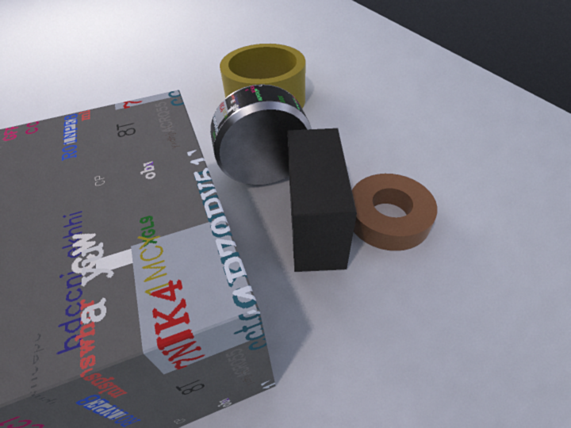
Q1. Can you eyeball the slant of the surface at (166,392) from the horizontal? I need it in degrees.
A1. 90

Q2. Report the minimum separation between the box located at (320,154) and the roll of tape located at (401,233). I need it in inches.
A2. 0.3

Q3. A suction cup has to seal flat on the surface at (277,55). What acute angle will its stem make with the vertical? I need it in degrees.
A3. 90

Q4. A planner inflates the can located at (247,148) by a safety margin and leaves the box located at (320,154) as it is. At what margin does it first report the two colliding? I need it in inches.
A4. 0.4

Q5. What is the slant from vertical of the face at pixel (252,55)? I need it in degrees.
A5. 0

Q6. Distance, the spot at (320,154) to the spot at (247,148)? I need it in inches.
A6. 2.7

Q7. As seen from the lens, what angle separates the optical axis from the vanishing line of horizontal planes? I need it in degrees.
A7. 49

